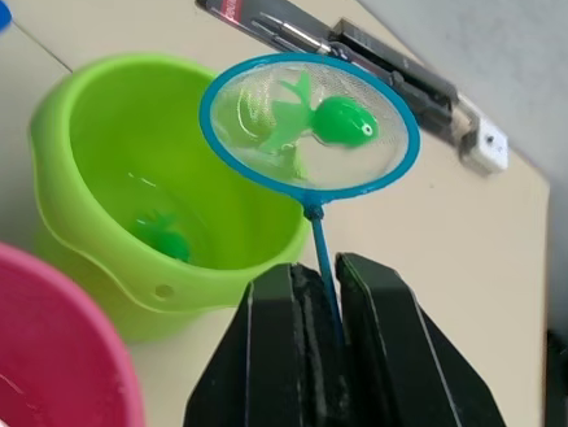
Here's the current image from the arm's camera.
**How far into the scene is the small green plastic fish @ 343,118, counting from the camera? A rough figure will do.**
18 centimetres

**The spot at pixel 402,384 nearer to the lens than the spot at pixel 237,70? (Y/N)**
Y

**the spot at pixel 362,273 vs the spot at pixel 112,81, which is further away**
the spot at pixel 112,81

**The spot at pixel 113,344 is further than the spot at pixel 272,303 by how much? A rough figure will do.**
8 centimetres

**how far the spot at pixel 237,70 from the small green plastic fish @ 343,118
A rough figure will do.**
4 centimetres

